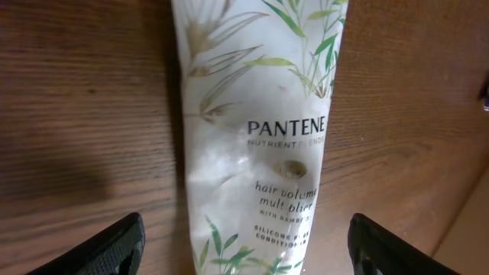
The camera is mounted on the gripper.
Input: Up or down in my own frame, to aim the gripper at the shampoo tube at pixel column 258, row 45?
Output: Up
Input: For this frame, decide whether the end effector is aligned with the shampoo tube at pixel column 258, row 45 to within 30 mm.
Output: Nope
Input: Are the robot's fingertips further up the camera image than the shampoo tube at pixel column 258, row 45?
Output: Nope
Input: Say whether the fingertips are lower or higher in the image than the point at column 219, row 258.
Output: Higher
